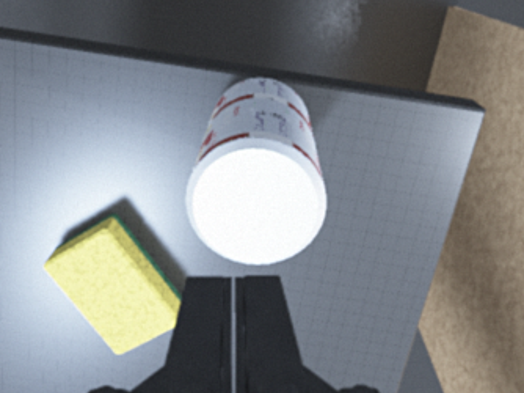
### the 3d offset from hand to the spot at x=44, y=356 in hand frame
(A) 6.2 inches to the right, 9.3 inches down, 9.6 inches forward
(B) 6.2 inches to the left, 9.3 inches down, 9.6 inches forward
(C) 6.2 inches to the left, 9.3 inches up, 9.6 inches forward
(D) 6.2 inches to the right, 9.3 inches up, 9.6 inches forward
B

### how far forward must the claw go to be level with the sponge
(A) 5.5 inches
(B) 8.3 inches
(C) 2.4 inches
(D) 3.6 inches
B

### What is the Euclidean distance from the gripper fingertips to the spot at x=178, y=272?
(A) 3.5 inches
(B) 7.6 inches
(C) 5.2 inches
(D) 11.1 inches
D

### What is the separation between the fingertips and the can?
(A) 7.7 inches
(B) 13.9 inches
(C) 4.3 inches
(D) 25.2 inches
C

